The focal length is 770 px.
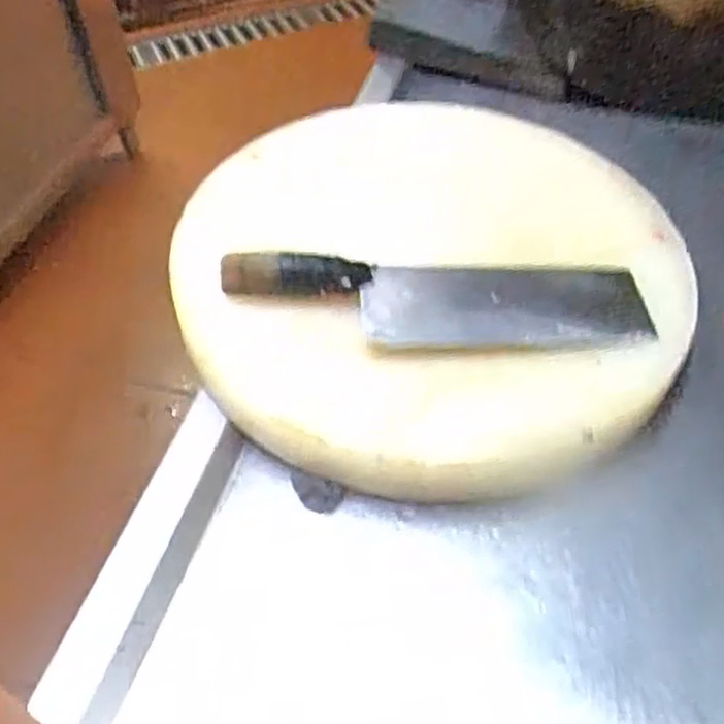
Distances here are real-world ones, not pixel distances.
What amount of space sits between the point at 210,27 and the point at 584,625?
239.4cm

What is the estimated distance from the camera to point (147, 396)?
5.003 ft

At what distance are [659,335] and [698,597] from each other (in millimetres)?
174

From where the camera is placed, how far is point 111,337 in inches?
60.85

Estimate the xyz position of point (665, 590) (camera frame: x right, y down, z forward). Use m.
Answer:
(0.181, 0.136, 0.460)

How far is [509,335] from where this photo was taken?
1.722 feet

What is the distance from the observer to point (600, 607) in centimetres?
45.5

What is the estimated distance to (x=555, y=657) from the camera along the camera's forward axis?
0.439 m

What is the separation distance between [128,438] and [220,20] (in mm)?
1574

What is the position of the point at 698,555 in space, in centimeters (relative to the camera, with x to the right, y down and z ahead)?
(20.6, 11.9, 47.3)

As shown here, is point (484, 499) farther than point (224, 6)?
No

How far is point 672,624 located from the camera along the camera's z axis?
44.6 centimetres

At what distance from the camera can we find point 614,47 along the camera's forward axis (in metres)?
0.748

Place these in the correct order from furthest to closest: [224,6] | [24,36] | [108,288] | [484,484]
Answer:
[224,6]
[108,288]
[24,36]
[484,484]

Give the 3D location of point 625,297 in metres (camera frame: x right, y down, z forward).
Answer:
(0.189, -0.046, 0.554)

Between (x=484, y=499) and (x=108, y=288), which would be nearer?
(x=484, y=499)

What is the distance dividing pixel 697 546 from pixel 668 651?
0.072 m

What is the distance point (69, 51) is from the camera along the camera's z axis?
5.331 feet

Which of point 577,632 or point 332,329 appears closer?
point 577,632

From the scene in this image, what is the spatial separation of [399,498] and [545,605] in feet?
0.360

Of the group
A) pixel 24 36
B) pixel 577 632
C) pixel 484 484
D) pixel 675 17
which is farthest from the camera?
pixel 24 36

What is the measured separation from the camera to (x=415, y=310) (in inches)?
20.87

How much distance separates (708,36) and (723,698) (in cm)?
59.7
